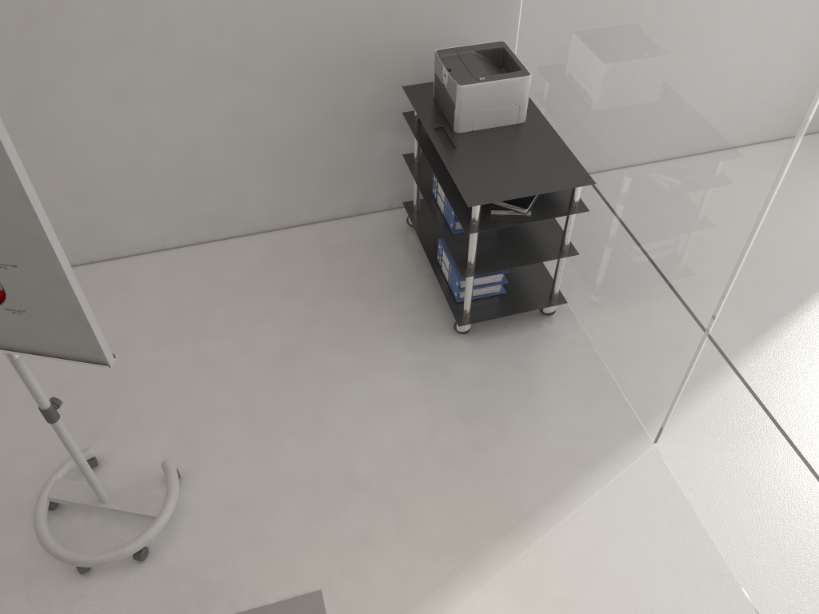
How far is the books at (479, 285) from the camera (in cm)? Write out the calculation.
Opposite edges: (437, 255), (507, 283)
Physical span ≈ 37.8 cm
Apparent span = √((507 - 437)² + (283 - 255)²) = 75 px
Focal length ≈ 710 px
Depth = focal length · physical span / apparent span = 710 · 37.8 / 75 = 357.8 cm
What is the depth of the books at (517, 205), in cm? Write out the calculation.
Opposite edges: (490, 208), (536, 199)
Physical span ≈ 20.3 cm
Apparent span = √((536 - 490)² + (208 - 199)²) = 47 px
Depth = focal length · physical span / apparent span = 710 · 20.3 / 47 = 306.7 cm
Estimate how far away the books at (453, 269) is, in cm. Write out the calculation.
Opposite edges: (437, 249), (507, 282)
Physical span ≈ 38.6 cm
Apparent span = √((507 - 437)² + (282 - 249)²) = 77 px
Depth = focal length · physical span / apparent span = 710 · 38.6 / 77 = 355.9 cm
